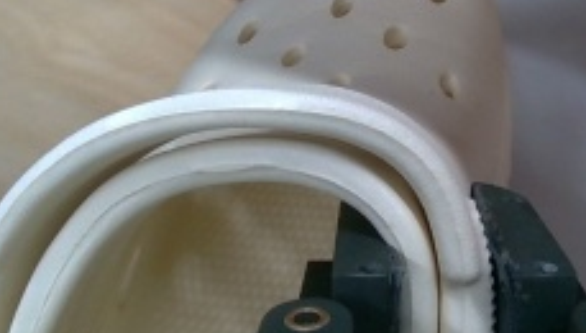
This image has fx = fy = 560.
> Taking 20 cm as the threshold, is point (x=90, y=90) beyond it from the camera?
Yes
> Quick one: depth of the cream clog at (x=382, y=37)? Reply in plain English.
The scene depth at the cream clog at (x=382, y=37) is 13.0 cm.
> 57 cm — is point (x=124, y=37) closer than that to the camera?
Yes
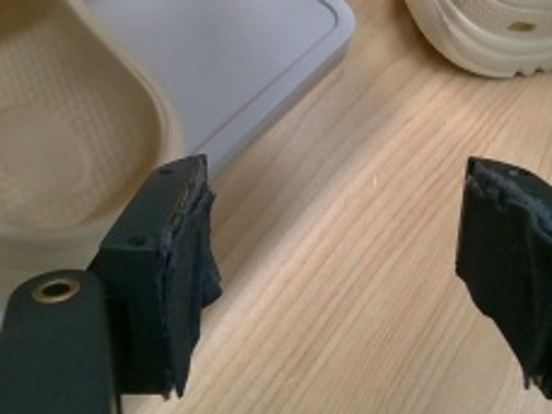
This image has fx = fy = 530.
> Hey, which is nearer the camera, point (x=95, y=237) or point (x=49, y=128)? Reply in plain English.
Comparing point (x=95, y=237) with point (x=49, y=128), the nearer to the camera is point (x=95, y=237).
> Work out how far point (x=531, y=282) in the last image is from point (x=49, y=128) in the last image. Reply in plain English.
Point (x=531, y=282) in the last image and point (x=49, y=128) in the last image are 15.6 cm apart.
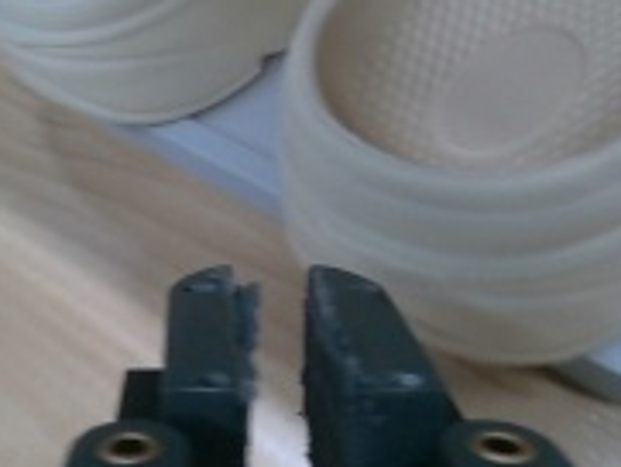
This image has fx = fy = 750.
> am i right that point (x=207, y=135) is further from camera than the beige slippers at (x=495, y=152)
Yes
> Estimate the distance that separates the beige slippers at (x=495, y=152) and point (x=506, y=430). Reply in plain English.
A string stretched from the beige slippers at (x=495, y=152) to point (x=506, y=430) would measure 8.7 cm.
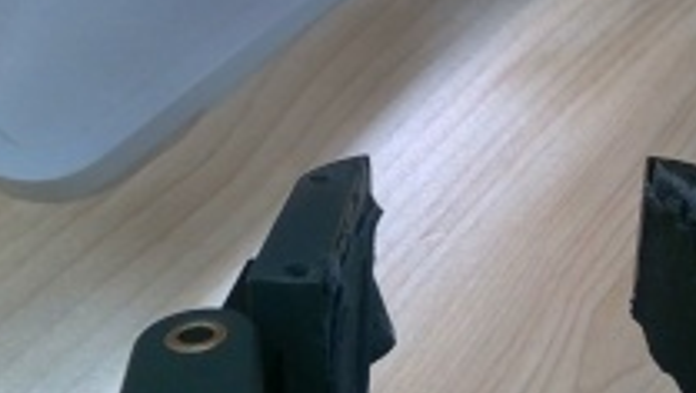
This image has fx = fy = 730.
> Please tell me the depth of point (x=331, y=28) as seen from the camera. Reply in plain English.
Point (x=331, y=28) has a depth from the camera of 22.9 cm.
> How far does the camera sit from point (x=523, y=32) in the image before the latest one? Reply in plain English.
Point (x=523, y=32) in the image before the latest one has a depth from the camera of 17.0 cm.
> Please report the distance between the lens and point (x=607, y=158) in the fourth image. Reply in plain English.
The camera is separated from point (x=607, y=158) in the fourth image by 21.6 cm.
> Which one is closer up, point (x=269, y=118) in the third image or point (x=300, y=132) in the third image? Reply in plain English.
Depth-wise, of point (x=269, y=118) in the third image and point (x=300, y=132) in the third image, the nearer is point (x=300, y=132) in the third image.
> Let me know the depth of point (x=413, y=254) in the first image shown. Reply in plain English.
Seen from the camera, point (x=413, y=254) in the first image shown lies at a depth of 8.2 cm.
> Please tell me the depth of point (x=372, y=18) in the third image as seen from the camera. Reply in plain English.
The estimated depth of point (x=372, y=18) in the third image from the camera is 16.1 cm.
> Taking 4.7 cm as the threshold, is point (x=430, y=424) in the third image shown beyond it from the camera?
Yes
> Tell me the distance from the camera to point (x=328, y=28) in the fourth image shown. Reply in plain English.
The distance from the camera to point (x=328, y=28) in the fourth image shown is 22.9 cm.
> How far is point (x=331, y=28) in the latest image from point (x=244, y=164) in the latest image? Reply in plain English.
The distance separating point (x=331, y=28) in the latest image and point (x=244, y=164) in the latest image is roughly 5.5 cm.
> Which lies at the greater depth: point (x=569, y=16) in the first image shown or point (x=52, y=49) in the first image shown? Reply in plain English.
Between point (x=569, y=16) in the first image shown and point (x=52, y=49) in the first image shown, the more distant from the lens is point (x=52, y=49) in the first image shown.
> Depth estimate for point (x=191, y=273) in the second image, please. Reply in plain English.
In camera coordinates, point (x=191, y=273) in the second image has a depth of 8.8 cm.
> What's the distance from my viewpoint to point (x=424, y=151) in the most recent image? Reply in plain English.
The estimated depth of point (x=424, y=151) in the most recent image from the camera is 21.2 cm.
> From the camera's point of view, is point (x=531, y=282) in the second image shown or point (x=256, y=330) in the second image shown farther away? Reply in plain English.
As for point (x=256, y=330) in the second image shown and point (x=531, y=282) in the second image shown, the farther away is point (x=256, y=330) in the second image shown.
